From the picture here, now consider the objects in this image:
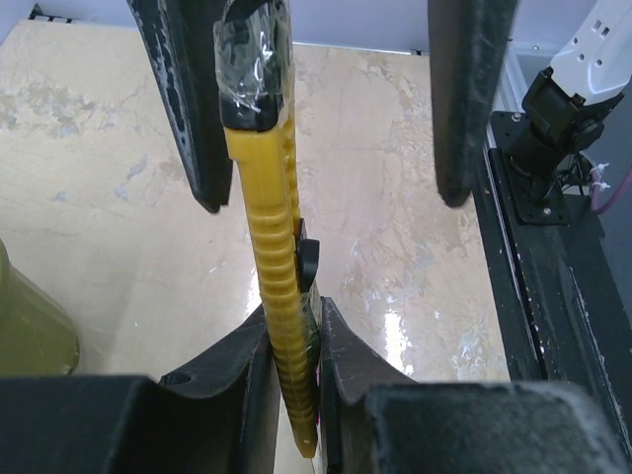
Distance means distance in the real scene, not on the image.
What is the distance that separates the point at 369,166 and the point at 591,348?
33.6 cm

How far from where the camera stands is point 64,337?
1.108ft

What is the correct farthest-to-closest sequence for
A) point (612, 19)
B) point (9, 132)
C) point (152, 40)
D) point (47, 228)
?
point (9, 132), point (47, 228), point (612, 19), point (152, 40)

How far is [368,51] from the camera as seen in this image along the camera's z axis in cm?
65.1

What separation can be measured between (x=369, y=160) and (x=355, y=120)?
7.6 cm

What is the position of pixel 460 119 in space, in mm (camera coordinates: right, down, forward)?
(29, -25, 80)

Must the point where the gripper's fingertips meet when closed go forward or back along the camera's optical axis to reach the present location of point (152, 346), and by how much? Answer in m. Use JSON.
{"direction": "forward", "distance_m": 0.238}

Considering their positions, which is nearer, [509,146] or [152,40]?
[152,40]

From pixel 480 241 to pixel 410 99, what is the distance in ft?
0.849

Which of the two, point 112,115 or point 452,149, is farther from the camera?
point 112,115

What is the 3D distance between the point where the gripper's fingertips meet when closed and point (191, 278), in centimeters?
30.9

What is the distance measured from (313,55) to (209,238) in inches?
14.63

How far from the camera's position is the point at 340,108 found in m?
0.576

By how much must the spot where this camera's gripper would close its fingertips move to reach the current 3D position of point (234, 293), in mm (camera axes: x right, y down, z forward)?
(-88, 34, 273)

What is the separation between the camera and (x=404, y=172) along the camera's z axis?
52.7cm

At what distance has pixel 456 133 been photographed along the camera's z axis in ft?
0.269

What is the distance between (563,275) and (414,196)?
203 mm

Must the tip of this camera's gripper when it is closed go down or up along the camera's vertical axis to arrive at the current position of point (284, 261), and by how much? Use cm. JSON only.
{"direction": "up", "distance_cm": 2.0}

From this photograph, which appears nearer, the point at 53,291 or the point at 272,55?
the point at 272,55

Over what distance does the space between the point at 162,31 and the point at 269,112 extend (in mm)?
36

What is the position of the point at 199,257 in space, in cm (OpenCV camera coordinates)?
(-14.0, 1.9, 43.8)

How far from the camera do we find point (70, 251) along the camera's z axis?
1.406 feet

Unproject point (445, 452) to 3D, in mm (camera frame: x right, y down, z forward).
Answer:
(10, 17, 30)

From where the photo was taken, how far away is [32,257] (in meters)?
0.421

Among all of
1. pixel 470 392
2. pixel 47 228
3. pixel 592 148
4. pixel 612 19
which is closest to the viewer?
pixel 470 392

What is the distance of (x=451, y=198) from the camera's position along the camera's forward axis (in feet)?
0.299

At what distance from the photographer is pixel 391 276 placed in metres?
0.448
